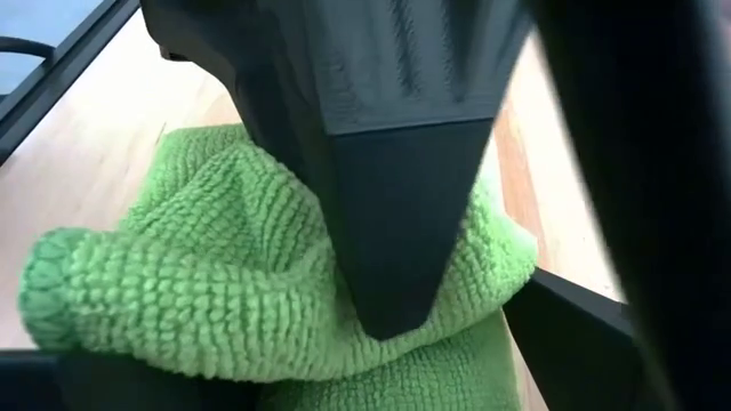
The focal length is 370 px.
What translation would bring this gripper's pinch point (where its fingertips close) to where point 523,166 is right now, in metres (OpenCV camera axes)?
(0.060, -0.037, 0.055)

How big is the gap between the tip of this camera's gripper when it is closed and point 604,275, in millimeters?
84

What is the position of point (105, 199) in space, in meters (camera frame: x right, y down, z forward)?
(-0.095, -0.003, 0.136)

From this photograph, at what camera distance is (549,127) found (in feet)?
0.593

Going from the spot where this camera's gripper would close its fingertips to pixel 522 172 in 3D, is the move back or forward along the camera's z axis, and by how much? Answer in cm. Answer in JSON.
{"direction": "forward", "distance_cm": 5.3}

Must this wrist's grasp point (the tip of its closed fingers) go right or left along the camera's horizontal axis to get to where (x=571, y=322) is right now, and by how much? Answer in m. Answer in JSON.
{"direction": "right", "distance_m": 0.032}

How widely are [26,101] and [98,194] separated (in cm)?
6.5

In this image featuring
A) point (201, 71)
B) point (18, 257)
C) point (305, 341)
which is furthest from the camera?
point (201, 71)

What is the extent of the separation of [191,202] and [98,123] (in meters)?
0.121

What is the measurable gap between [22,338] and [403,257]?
0.390 ft

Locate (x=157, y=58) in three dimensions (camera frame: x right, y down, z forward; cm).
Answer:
(-10.3, -7.4, 18.3)

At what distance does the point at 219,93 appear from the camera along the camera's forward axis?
173 mm

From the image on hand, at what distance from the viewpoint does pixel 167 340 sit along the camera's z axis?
0.056 meters

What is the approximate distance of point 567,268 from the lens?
13.7 cm

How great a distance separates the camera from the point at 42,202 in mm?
133

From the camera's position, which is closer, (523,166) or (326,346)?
(326,346)

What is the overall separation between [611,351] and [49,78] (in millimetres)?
229

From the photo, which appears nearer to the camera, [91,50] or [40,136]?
[40,136]

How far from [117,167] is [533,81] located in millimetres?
203

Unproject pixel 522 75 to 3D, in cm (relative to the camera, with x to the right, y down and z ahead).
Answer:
(8.7, -7.2, 20.2)

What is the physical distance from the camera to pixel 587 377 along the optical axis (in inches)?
2.82

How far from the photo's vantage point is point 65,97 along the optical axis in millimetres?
163

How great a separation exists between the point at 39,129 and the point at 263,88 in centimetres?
13.5

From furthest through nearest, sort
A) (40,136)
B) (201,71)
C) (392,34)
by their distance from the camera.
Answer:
1. (201,71)
2. (40,136)
3. (392,34)

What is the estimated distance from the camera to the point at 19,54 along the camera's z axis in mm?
167

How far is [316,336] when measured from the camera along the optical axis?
0.068m
